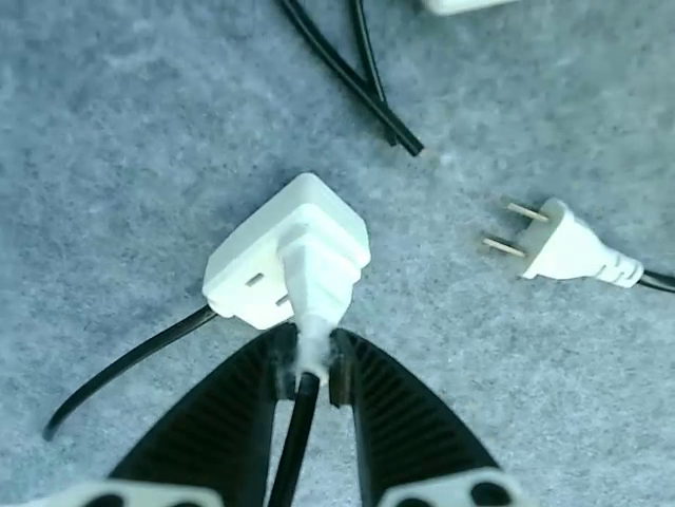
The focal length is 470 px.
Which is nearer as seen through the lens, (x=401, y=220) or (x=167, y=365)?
(x=401, y=220)

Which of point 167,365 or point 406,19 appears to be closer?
point 406,19

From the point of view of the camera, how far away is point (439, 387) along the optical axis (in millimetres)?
183

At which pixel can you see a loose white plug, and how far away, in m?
[559,246], 0.136 m

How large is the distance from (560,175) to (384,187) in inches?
2.00

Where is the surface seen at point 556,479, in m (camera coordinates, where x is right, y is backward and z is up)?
(0.089, -0.205, -0.096)

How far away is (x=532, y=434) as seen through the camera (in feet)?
0.629

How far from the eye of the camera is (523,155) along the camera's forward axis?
0.446ft

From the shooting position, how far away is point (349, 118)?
5.30 inches

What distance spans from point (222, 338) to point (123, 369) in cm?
4.1

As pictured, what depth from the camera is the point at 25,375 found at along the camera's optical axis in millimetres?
198

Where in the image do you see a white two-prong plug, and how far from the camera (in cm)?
[316, 265], 12.0 cm

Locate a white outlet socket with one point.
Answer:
(253, 269)

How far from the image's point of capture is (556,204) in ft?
0.452

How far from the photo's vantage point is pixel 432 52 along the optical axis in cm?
12.5

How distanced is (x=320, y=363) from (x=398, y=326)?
0.196 ft

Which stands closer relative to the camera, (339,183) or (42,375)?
(339,183)

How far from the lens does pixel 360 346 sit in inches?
4.72

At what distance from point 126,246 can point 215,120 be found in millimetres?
57

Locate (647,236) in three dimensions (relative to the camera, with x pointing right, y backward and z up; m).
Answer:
(0.091, -0.145, 0.006)
